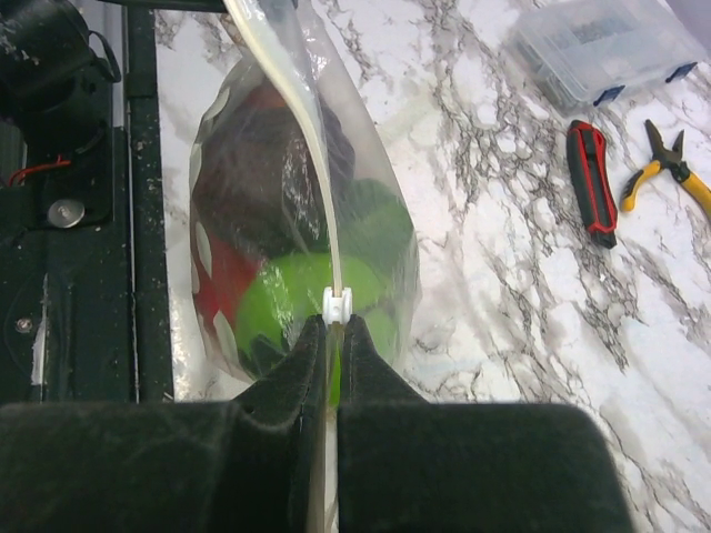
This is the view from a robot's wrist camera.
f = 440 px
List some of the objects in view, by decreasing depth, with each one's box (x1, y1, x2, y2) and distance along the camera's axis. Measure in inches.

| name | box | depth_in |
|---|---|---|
| clear plastic organizer box | [508, 0, 707, 117] | 19.6 |
| yellow black pliers | [621, 120, 711, 220] | 18.9 |
| red black utility knife | [567, 120, 618, 249] | 18.3 |
| red object | [190, 221, 260, 335] | 7.8 |
| green object | [234, 180, 417, 405] | 7.5 |

